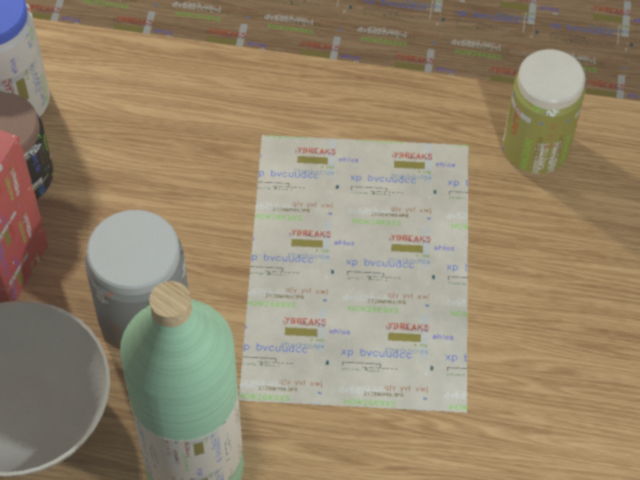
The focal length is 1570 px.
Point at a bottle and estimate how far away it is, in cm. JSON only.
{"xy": [183, 388], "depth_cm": 119.0}
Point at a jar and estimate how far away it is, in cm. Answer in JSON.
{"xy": [130, 266], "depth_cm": 137.9}
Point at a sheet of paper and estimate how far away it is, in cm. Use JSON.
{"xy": [358, 275], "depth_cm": 151.9}
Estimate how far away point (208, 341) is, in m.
1.186
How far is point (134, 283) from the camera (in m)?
1.370
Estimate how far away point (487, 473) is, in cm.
141.5
